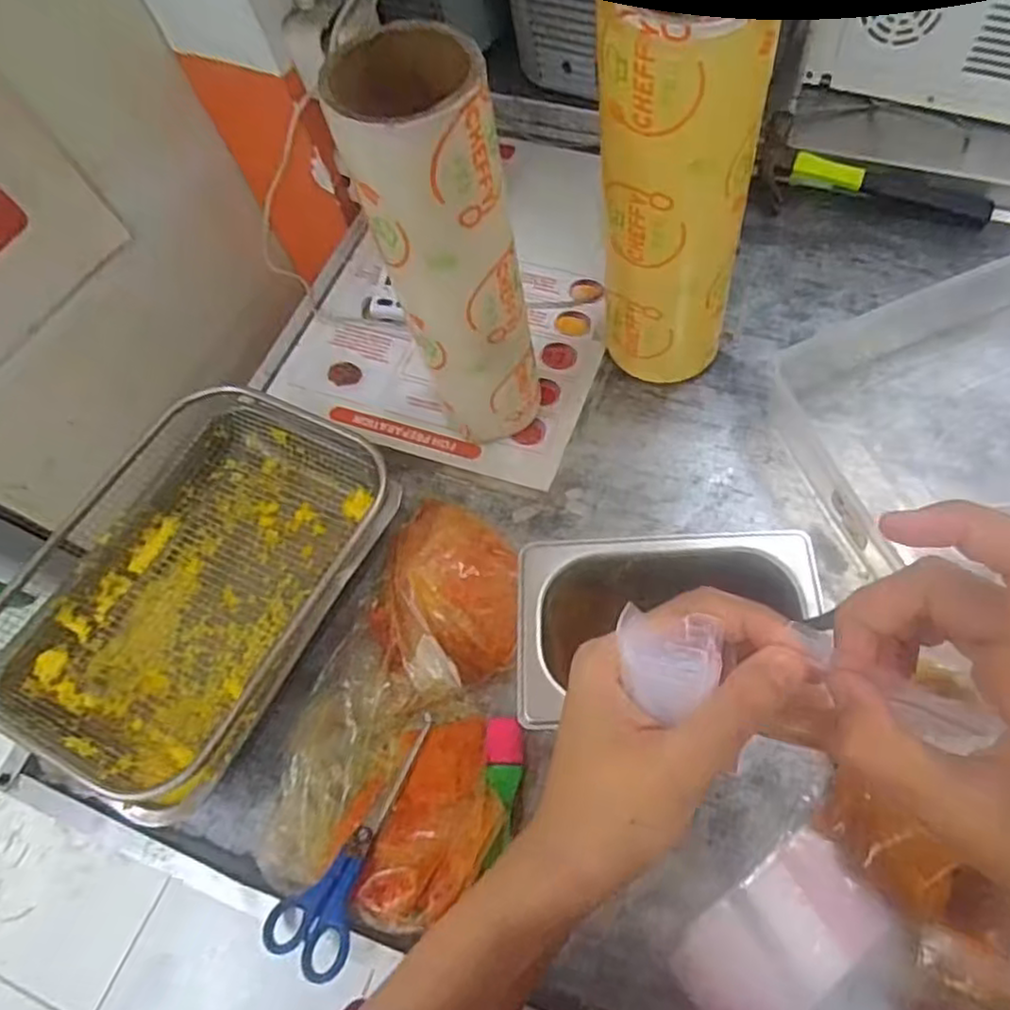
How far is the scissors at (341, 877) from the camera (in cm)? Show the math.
Opposite edges: (433, 725), (261, 937)
Actual size across the line of sight: about 18.6 cm
Apparent size = sqrt((433 - 261)^2 + (937 - 725)^2) = 273 px
Focal length: about 700 px
Depth = focal length * actual size / apparent size = 700 * 18.6 / 273 = 47.7 cm
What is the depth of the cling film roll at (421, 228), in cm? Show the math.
Opposite edges: (381, 26), (524, 429)
Actual size across the line of sight: about 30.4 cm
Apparent size = sqrt((524 - 381)^2 + (429 - 26)^2) = 428 px
Depth = focal length * actual size / apparent size = 700 * 30.4 / 428 = 49.7 cm
